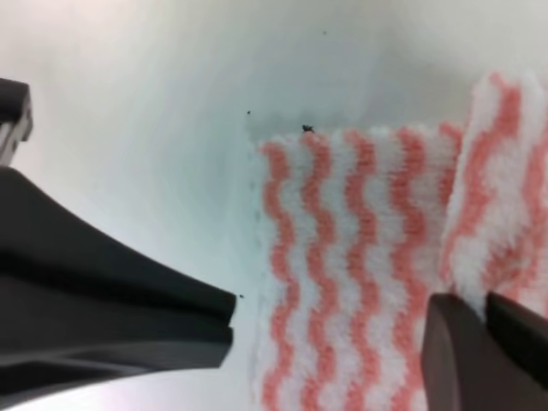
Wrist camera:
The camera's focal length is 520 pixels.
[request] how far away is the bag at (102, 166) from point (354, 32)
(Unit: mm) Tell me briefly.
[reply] I don't see the bag anywhere in the frame.
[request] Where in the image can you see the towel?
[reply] (342, 257)
